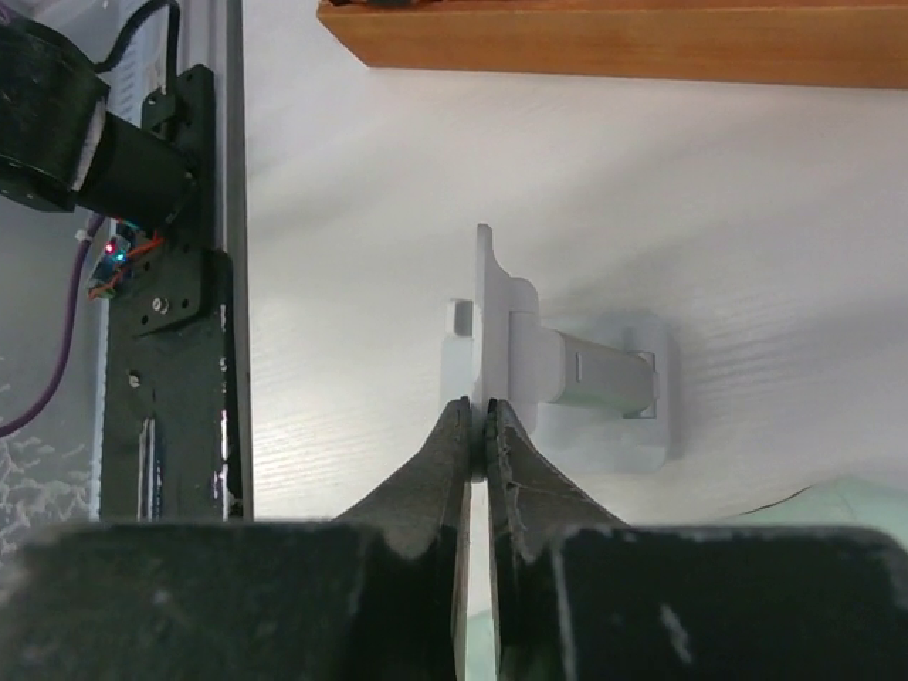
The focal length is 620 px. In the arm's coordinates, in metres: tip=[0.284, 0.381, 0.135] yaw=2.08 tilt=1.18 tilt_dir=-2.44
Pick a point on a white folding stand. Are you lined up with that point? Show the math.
White folding stand: pixel (588, 383)
Spot straight below the gripper: (607, 449)
Error right in the picture ≈ 0.010 m (measured in the arm's xy plane; from this camera angle, the point appears left of the landing spot)
Error up in the picture ≈ 0.016 m
Picture right, in the arm's axes = (cos(yaw), sin(yaw)) = (cos(2.08), sin(2.08)) = (-0.487, 0.873)
Picture up, in the arm's axes = (-sin(yaw), cos(yaw)) = (-0.873, -0.487)
Move = error right × picture right + error up × picture up = 0.010 × (-0.487, 0.873) + 0.016 × (-0.873, -0.487) = (-0.019, 0.001) m
Goal = tip + move = (0.284, 0.381) + (-0.019, 0.001) = (0.265, 0.382) m
Distance to move = √((-0.019)² + 0.001²) = 0.019 m
Lined up (within 0.02 m)? 0.019 < 0.02, so yes
